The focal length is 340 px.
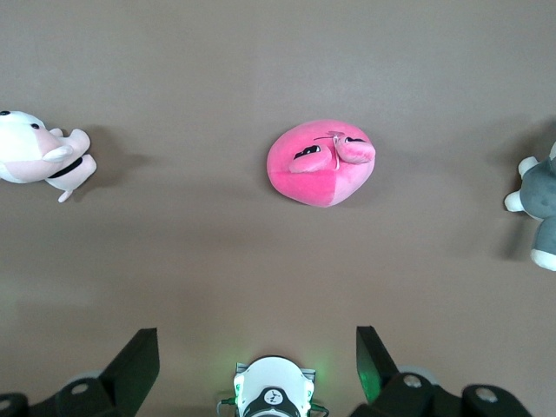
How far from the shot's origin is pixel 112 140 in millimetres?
672

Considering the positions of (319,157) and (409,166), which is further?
(409,166)

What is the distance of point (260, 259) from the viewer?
0.722m

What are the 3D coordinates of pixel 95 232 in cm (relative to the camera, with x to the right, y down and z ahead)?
(-39.6, 4.8, 71.9)

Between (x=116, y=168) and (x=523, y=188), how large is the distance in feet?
2.629

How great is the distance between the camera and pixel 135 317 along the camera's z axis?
2.508 ft

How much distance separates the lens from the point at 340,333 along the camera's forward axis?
75.7 centimetres

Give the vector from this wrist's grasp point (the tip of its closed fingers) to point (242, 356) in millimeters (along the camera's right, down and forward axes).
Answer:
(-76, 282, 617)

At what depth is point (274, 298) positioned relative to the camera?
742 mm

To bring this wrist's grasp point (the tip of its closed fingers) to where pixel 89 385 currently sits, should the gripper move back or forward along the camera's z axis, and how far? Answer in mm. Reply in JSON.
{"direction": "back", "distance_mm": 59}

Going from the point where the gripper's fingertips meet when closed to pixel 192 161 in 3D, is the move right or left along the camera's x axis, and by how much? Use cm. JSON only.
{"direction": "left", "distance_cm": 16.6}

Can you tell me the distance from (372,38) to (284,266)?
0.478m

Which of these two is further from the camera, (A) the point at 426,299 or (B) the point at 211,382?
(B) the point at 211,382

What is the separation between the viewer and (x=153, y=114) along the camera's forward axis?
2.159 feet

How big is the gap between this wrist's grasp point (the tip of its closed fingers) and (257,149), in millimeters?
537

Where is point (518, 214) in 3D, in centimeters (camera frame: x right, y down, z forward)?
(48.8, 0.9, 68.2)

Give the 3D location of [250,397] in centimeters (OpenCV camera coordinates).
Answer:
(-6.2, 39.3, 70.0)

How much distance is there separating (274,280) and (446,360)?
439mm

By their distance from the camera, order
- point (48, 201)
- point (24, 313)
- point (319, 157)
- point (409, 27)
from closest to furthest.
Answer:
point (319, 157) → point (409, 27) → point (48, 201) → point (24, 313)

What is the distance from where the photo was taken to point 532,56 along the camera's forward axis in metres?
0.613

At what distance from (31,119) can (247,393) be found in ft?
2.180

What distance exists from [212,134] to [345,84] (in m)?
0.273

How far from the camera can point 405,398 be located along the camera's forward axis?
0.096m

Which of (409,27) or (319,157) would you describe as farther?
(409,27)

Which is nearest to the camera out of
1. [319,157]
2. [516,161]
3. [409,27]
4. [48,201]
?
[319,157]

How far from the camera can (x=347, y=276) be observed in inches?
28.56

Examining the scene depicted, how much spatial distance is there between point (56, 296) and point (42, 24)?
56.4cm
